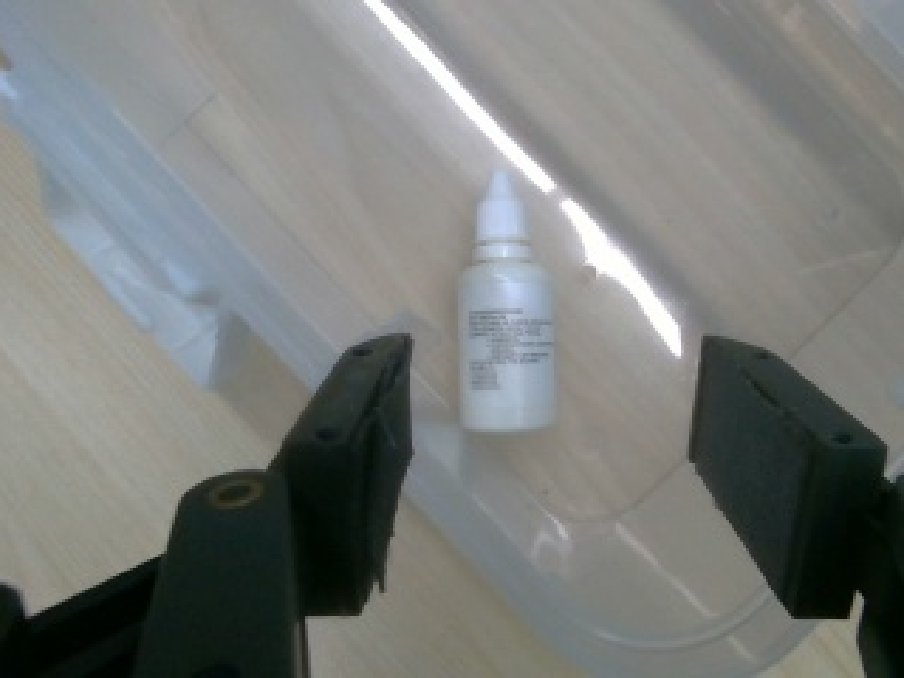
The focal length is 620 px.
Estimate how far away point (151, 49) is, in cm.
22.5
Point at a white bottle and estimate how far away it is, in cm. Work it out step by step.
Location: (507, 331)
Endpoints: (501, 173), (509, 430)
Apparent size = √((509 - 501)² + (430 - 173)²) = 257 px
Real size ≈ 8.3 cm
Depth = focal length × real size / apparent size = 620 × 8.3 / 257 = 20.0 cm
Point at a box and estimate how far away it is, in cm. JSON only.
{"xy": [786, 201], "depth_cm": 22.3}
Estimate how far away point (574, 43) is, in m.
0.224
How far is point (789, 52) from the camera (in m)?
0.225
